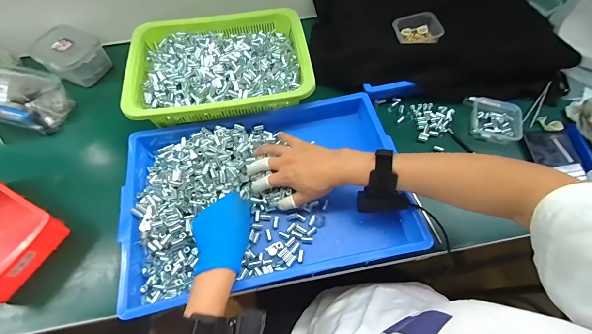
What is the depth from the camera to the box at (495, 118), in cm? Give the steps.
Edge pixels: (470, 120), (522, 120)
True size parallel to the image plane ≈ 9.6 cm
Size in the image = 522 − 470 = 52 px
Focal length ≈ 300 px
Distance = focal length × true size / size in the image = 300 × 9.6 / 52 = 55.4 cm
